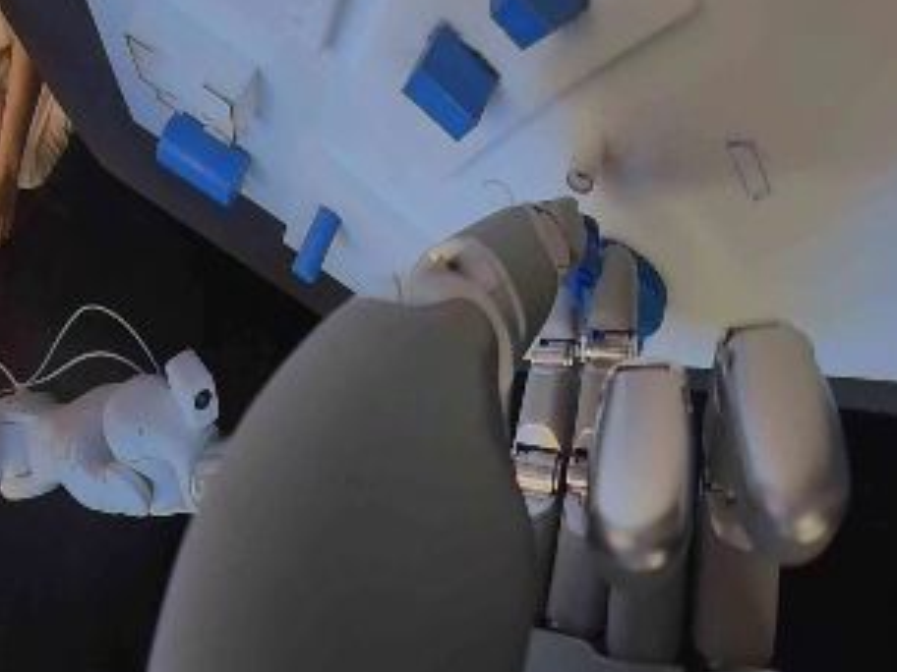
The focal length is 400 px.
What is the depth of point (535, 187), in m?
0.15
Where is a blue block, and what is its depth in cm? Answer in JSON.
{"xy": [449, 81], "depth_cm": 9.6}
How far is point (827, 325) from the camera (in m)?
0.12
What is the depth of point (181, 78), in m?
0.14
